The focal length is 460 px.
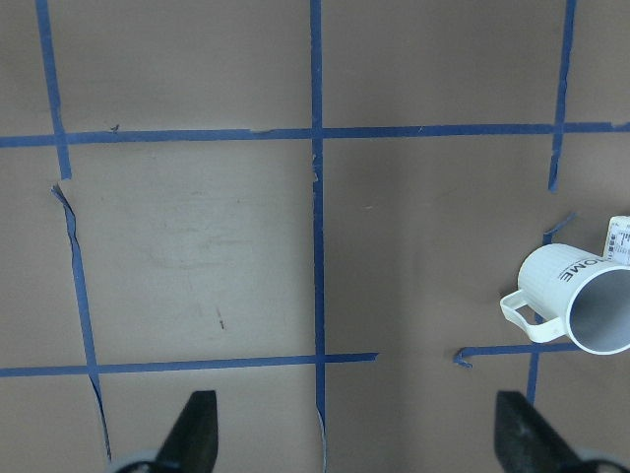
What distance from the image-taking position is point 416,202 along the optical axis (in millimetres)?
460

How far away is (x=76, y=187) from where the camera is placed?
0.43 meters

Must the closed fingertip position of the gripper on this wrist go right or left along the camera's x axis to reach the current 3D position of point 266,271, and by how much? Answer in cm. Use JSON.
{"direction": "left", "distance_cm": 6.5}

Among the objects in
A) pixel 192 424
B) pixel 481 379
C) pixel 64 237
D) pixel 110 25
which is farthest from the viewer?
pixel 481 379

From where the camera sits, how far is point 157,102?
422mm

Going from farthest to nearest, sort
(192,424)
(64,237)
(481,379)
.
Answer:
1. (481,379)
2. (64,237)
3. (192,424)

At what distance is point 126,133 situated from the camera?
1.400 ft

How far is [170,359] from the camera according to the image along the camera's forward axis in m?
0.48

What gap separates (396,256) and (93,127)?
31.8 cm

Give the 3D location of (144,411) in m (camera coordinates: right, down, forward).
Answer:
(-0.188, 0.188, 0.495)

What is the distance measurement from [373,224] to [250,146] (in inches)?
5.66

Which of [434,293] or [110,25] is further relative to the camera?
[434,293]

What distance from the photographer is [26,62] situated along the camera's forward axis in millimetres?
407

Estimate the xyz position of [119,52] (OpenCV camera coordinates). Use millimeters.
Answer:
(-178, -167, 410)

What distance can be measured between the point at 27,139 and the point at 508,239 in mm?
481

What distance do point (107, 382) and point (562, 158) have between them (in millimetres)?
525

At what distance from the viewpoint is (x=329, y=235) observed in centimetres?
46.2

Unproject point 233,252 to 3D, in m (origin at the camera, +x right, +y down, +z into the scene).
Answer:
(-0.084, 0.014, 0.460)

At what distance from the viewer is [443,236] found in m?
0.47

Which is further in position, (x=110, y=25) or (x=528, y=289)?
(x=528, y=289)

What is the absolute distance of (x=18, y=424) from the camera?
489mm

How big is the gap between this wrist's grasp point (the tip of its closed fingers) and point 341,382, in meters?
0.36

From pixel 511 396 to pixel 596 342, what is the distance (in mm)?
345

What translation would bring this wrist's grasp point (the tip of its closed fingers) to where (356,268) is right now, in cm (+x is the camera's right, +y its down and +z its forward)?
(2.8, -2.6, 31.2)

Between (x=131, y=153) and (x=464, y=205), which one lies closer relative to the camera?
(x=131, y=153)

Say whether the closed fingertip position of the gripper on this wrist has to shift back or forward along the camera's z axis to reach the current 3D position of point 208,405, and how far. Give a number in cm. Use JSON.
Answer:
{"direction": "back", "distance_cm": 2.6}
